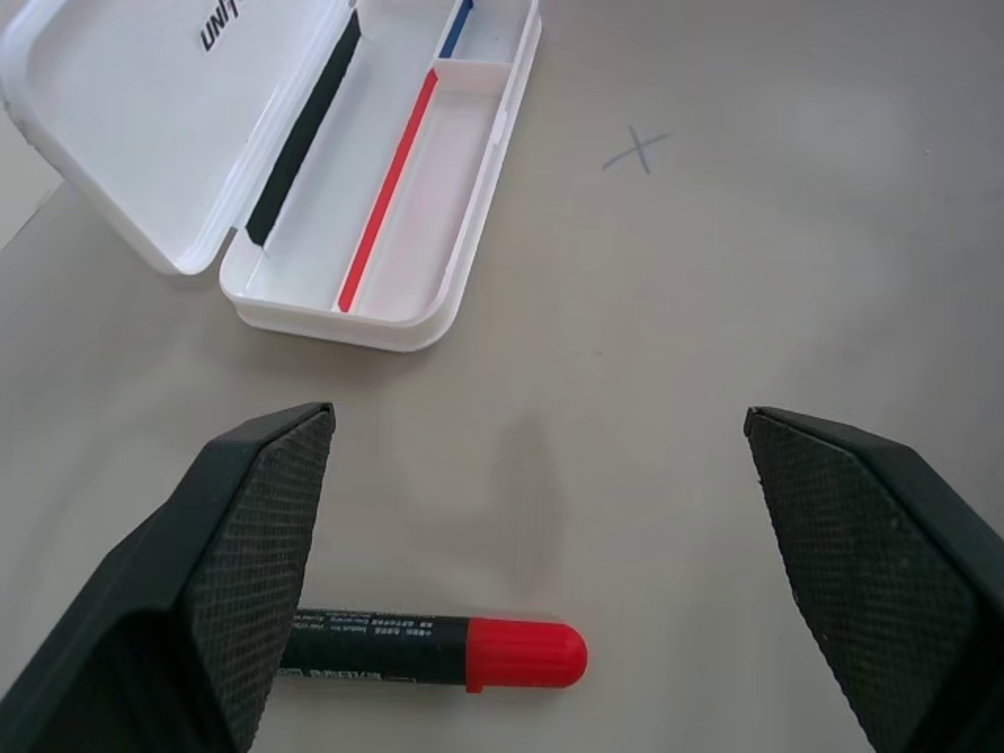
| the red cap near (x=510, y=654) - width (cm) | 1.6 |
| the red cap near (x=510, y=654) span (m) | 0.033 |
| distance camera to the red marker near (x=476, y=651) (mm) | 166 |
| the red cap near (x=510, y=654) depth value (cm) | 16.5 |
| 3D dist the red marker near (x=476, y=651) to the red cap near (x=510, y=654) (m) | 0.009 |
